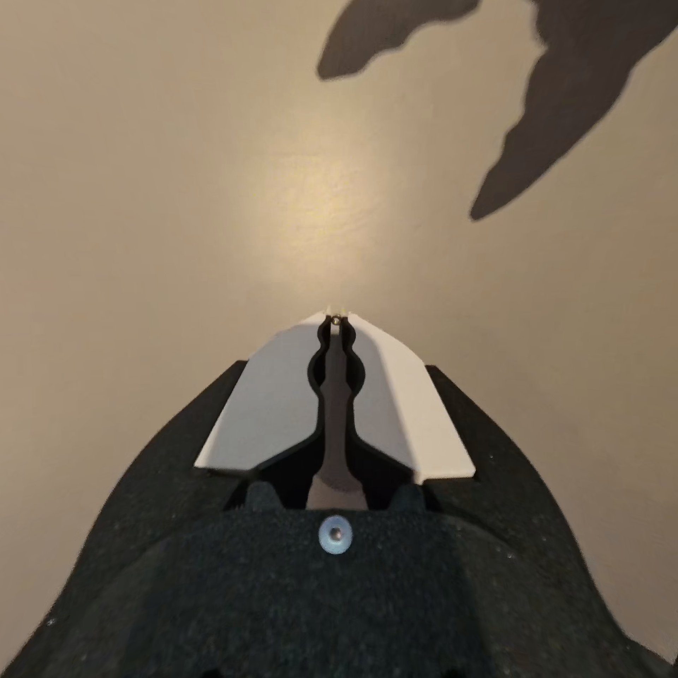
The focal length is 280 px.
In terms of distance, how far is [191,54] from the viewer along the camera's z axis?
0.122 metres

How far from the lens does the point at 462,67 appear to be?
131mm

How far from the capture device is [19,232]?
0.421 feet

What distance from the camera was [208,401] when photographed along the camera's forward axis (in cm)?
8.0

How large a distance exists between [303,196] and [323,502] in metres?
0.165

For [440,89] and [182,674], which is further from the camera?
[440,89]

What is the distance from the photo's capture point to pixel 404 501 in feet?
0.189

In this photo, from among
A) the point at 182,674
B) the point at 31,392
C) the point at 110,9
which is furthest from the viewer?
the point at 31,392

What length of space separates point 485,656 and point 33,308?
198 mm

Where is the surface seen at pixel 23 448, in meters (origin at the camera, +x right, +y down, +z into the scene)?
(-0.160, 0.056, 0.145)

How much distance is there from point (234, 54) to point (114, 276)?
112mm

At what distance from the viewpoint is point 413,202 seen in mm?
140

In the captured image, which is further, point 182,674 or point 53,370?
point 53,370

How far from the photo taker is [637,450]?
0.570ft

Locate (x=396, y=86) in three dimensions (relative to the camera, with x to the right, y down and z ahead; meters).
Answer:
(0.026, -0.116, 0.130)

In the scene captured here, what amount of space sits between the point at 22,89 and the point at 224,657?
0.672ft

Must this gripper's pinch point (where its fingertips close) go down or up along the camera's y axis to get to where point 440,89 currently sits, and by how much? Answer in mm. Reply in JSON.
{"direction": "up", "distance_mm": 106}

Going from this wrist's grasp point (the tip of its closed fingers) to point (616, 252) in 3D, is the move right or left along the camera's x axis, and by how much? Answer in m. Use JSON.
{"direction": "right", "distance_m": 0.149}

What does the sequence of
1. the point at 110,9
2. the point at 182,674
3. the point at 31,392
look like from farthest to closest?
the point at 31,392 > the point at 110,9 > the point at 182,674

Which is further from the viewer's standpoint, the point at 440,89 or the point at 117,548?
the point at 440,89

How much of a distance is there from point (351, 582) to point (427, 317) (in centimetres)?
12.5

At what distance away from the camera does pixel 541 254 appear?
149mm

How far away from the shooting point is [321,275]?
0.467 feet

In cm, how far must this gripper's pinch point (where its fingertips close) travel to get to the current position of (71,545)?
19.0

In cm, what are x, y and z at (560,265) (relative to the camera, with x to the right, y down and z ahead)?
(11.8, -3.9, 15.1)

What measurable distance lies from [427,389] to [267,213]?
0.108m

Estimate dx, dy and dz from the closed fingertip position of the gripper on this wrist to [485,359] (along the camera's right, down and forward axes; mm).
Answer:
(82, 21, 13)
